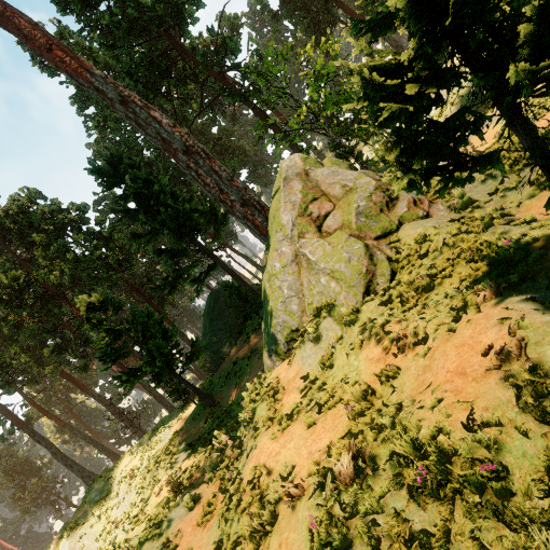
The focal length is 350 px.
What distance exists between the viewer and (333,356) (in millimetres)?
8144

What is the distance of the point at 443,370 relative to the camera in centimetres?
493

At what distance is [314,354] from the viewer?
29.2ft

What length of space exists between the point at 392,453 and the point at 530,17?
587 cm

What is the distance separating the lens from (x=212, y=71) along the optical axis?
82.0 feet

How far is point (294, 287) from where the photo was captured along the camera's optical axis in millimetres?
10749

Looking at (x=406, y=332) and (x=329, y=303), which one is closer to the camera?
(x=406, y=332)

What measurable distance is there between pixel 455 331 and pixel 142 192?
62.2 feet

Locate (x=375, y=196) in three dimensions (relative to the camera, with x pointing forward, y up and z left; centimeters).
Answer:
(1027, 232, -299)

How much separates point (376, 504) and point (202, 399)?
17040 mm

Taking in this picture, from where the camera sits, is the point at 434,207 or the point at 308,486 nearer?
the point at 308,486

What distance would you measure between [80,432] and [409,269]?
152ft

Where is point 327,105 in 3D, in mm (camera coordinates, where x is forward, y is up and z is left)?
(21234, 10399, -3193)

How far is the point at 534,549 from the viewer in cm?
289

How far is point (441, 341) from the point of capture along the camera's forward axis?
5496 millimetres

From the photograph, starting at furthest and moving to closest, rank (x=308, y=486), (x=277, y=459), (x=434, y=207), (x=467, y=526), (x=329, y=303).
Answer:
(x=434, y=207), (x=329, y=303), (x=277, y=459), (x=308, y=486), (x=467, y=526)

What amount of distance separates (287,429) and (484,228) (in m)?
6.11

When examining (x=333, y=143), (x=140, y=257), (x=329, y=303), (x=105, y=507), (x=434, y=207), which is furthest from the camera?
(x=140, y=257)

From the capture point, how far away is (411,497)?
3.74 m

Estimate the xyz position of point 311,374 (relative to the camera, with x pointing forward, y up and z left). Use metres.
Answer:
(8.56, -2.48, -0.89)

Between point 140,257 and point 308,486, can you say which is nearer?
point 308,486

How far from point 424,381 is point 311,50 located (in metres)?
19.0

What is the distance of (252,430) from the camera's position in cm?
911
